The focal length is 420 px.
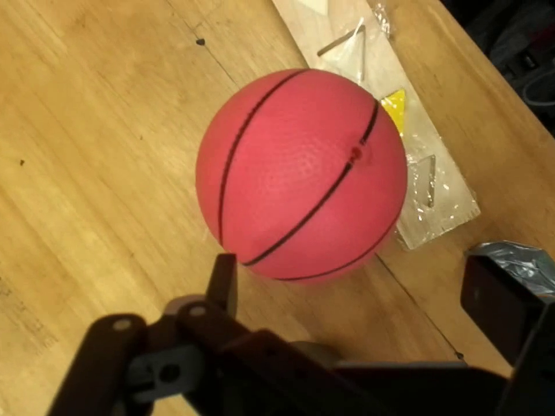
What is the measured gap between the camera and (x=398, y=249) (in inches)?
11.99

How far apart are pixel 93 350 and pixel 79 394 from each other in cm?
1.4

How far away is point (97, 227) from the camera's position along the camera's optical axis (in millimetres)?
320

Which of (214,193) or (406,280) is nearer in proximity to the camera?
(214,193)

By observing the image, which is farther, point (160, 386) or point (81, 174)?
point (81, 174)

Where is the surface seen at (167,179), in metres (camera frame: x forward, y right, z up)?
(0.313, -0.082, 0.021)

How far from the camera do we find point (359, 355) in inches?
12.26

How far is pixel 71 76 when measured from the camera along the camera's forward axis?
31.3 cm

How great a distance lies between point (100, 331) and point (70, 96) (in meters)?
0.265

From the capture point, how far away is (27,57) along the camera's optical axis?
0.315 metres

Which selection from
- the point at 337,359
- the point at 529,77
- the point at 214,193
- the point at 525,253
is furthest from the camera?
the point at 529,77

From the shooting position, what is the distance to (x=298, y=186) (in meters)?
0.190

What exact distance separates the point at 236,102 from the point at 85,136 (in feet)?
0.528

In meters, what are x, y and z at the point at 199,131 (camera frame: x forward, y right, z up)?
(0.309, -0.057, 0.056)

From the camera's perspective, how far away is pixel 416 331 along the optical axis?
30.7 cm

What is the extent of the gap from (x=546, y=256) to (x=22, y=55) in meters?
0.393

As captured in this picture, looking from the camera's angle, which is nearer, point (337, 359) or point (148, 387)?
point (148, 387)

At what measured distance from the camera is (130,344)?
99 mm

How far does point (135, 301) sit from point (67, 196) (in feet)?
0.311

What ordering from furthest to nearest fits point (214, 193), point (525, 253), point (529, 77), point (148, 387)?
point (529, 77)
point (525, 253)
point (214, 193)
point (148, 387)

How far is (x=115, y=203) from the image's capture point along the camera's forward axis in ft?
1.041

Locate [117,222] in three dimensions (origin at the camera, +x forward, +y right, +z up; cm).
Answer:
(31.8, -12.1, -1.1)

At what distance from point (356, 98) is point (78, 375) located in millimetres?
167
